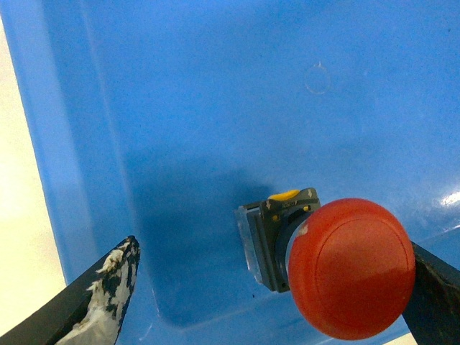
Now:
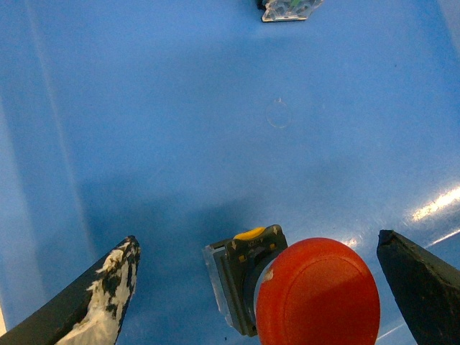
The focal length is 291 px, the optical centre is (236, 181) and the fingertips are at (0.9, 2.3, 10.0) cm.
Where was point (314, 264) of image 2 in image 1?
[350, 222]
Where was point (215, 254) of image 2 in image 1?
[248, 213]
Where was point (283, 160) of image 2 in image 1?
[319, 127]
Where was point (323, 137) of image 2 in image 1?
[362, 105]
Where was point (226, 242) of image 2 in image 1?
[260, 202]
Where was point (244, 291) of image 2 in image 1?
[275, 248]
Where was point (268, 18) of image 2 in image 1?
out of view
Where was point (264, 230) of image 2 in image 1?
[299, 192]
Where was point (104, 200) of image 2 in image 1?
[147, 167]
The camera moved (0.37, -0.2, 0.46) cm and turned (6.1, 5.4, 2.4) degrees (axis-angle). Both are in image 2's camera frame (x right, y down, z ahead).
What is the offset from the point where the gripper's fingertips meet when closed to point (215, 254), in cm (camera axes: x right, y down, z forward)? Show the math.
Match in image 1: (248, 213)
Lens distortion: small
With the camera's turn undone = (248, 213) rotated by (-6.1, -5.4, -2.4) degrees = (223, 245)
Parallax in y = 245 − 254 = -9 px, too small to triangulate
Depth ≈ 11.4 cm
Right of the camera = (x − centre x) × depth ÷ focal length = (215 − 236) × 11.4 ÷ 291 = -0.8 cm
Down from the camera = (y − centre y) × depth ÷ focal length = (254 − 181) × 11.4 ÷ 291 = 2.9 cm
From the fingertips = (right, down, depth) − fingertips = (-0.8, 2.9, 11.4) − (0.9, 2.3, 10.0) = (-1.7, 0.6, 1.4) cm
Between the fingers? maybe
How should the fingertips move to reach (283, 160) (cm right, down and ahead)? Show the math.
Match in image 1: (319, 127)
Lens distortion: small
With the camera's turn undone = (319, 127) rotated by (-6.1, -5.4, -2.4) degrees = (287, 157)
Parallax in x = 287 − 283 = 4 px, too small to triangulate
Depth ≈ 16.4 cm
Right of the camera = (x − centre x) × depth ÷ focal length = (283 − 236) × 16.4 ÷ 291 = 2.6 cm
Down from the camera = (y − centre y) × depth ÷ focal length = (160 − 181) × 16.4 ÷ 291 = -1.2 cm
From the fingertips = (right, down, depth) − fingertips = (2.6, -1.2, 16.4) − (0.9, 2.3, 10.0) = (1.7, -3.5, 6.4) cm
Between the fingers? no
